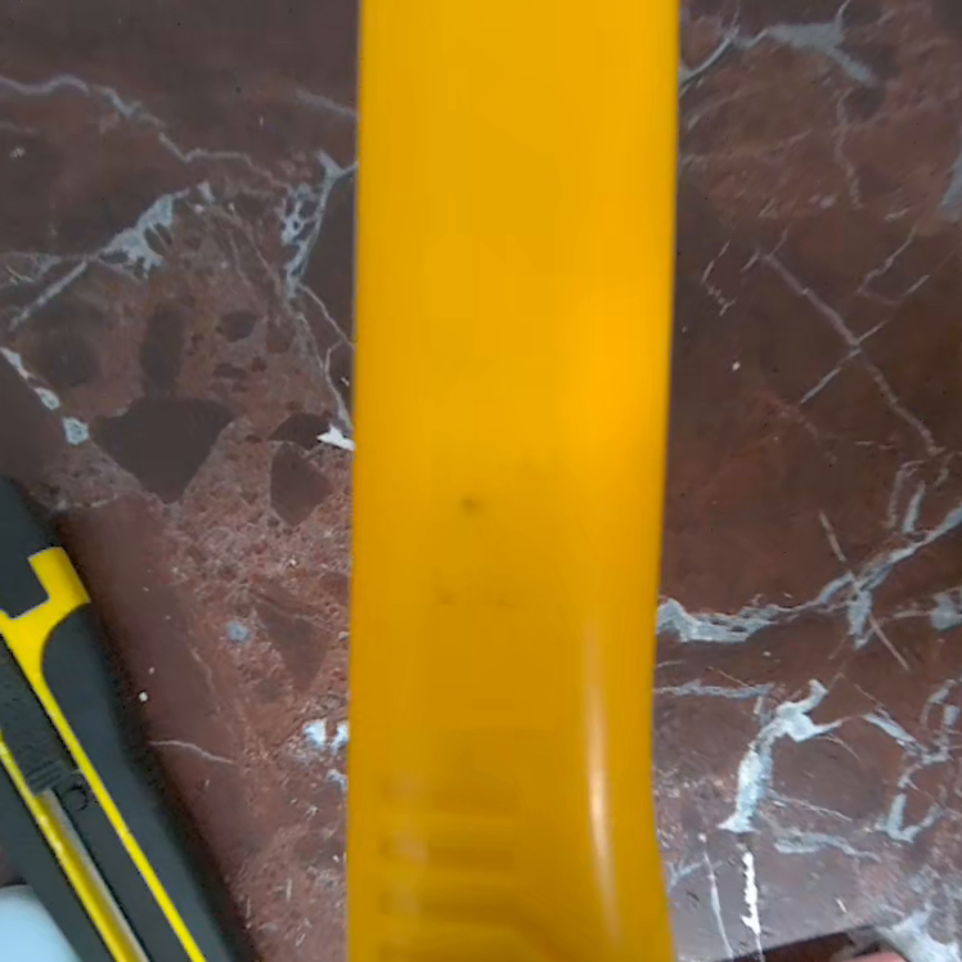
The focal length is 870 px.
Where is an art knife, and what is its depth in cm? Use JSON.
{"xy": [512, 494], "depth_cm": 7.0}
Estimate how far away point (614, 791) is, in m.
0.074
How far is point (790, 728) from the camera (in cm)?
22.1
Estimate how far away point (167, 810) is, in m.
0.201
